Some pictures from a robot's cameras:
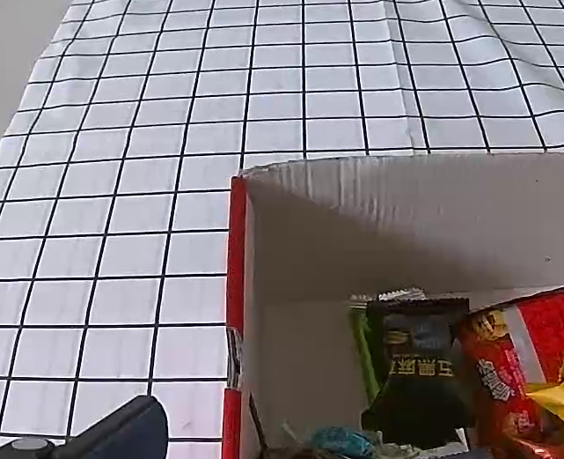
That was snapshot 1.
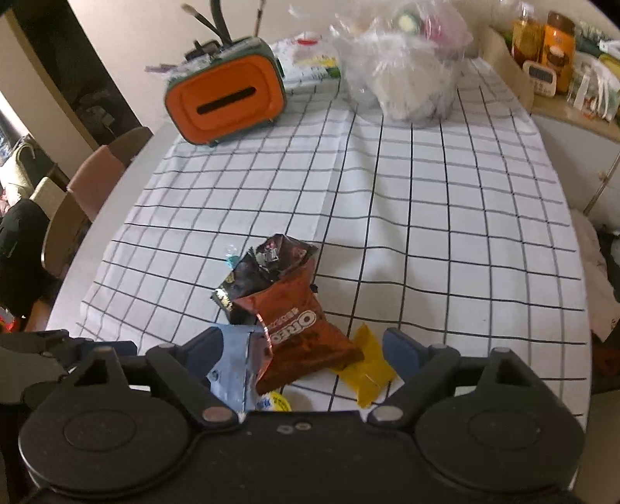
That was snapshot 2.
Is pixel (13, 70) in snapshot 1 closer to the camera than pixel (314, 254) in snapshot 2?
No
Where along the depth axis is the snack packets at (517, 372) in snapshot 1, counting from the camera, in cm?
32.6 centimeters
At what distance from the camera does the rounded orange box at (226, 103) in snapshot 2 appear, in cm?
40.1 centimeters
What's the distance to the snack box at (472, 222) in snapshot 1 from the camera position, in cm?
35.9 centimeters
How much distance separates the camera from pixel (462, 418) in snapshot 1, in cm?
30.5 centimeters
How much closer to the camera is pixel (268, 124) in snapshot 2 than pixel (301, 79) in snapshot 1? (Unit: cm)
9.8 centimeters
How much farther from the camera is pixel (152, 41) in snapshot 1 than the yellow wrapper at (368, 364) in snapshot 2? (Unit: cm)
40.0 centimeters
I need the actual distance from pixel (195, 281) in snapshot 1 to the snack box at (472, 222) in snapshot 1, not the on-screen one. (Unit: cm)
18.0 centimeters
